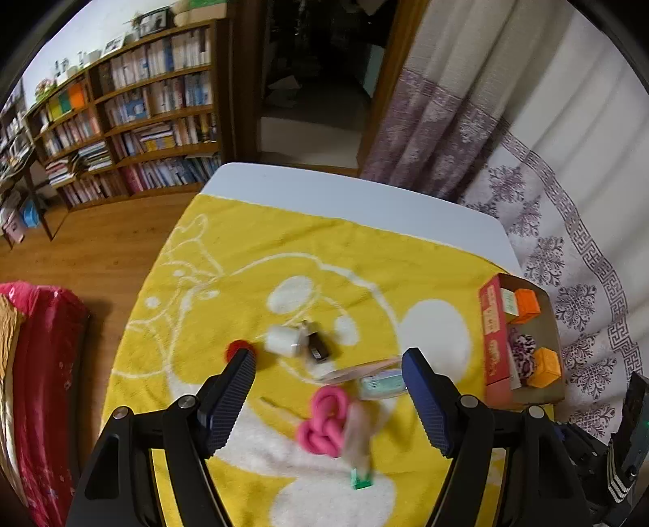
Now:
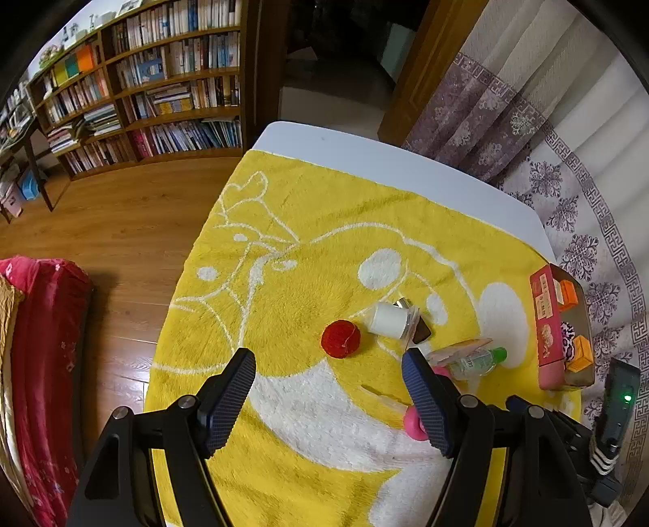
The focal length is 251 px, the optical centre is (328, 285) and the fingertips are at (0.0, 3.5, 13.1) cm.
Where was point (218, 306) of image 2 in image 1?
[158, 328]
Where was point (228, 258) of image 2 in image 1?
[168, 290]
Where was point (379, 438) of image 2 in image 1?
[276, 446]
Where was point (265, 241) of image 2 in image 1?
[195, 275]
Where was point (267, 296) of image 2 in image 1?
[192, 320]
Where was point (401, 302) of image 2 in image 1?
[304, 324]
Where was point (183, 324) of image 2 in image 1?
[133, 341]
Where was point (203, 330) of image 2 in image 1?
[146, 346]
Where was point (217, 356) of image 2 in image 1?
[154, 365]
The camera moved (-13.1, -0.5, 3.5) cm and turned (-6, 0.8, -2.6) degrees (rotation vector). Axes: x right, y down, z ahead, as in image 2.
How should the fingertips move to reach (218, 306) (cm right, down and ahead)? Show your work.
Same point in image 1: (158, 328)
Lens distortion: too large to triangulate
Depth by eye ≈ 26.8 cm
Right of the camera ≈ -12.6 cm
Down from the camera ≈ 2.5 cm
From the fingertips = (right, down, depth) - fingertips = (-12.6, 2.5, 26.8) - (0.0, 3.5, 13.1) = (-12.6, -1.0, 13.7) cm
If I closed now, would that point be between the fingertips? no
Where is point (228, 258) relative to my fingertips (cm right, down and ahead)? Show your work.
Same point in image 1: (168, 290)
Lens distortion: too large to triangulate
Depth by eye ≈ 29.7 cm
Right of the camera ≈ -12.5 cm
Down from the camera ≈ -3.4 cm
From the fingertips = (right, down, depth) - fingertips = (-12.5, -3.4, 29.7) - (0.0, 3.5, 13.1) = (-12.5, -6.9, 16.6) cm
If I closed now, would that point be between the fingertips? no
